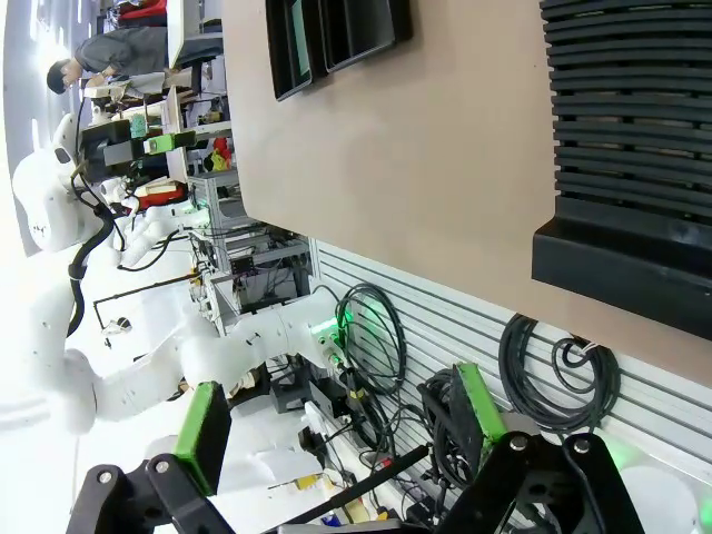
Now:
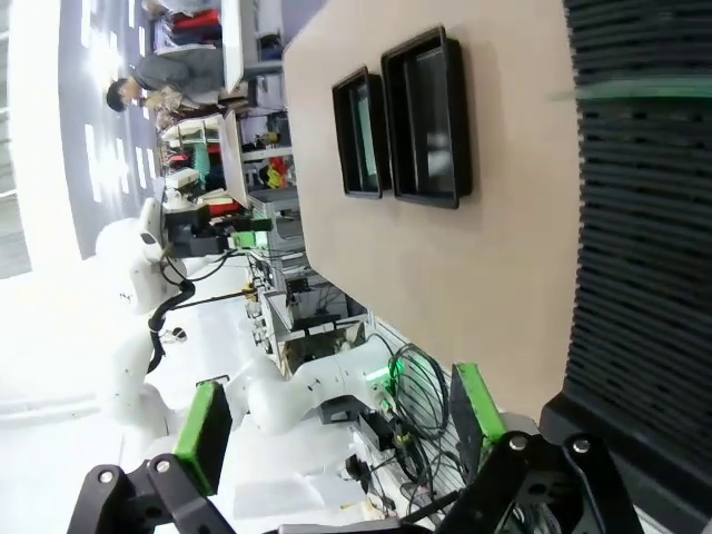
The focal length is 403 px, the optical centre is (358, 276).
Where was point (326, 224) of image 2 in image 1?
[261, 155]
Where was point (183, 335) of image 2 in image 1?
[127, 324]
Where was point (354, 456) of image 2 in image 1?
[307, 428]
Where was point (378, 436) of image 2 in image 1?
[331, 401]
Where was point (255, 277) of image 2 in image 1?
[199, 261]
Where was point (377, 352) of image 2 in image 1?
[323, 303]
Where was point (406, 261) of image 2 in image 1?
[344, 153]
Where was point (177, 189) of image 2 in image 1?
[97, 100]
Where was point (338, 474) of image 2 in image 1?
[290, 448]
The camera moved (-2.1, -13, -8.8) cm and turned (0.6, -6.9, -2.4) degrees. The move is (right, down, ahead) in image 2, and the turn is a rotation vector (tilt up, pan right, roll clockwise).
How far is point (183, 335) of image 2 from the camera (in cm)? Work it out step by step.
Match in image 1: (127, 324)
Lens distortion: too large to triangulate
Depth by eye ≈ 264.4 cm
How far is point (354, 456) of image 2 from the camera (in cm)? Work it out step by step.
Match in image 1: (307, 428)
Lens distortion: too large to triangulate
Depth by eye ≈ 132.4 cm
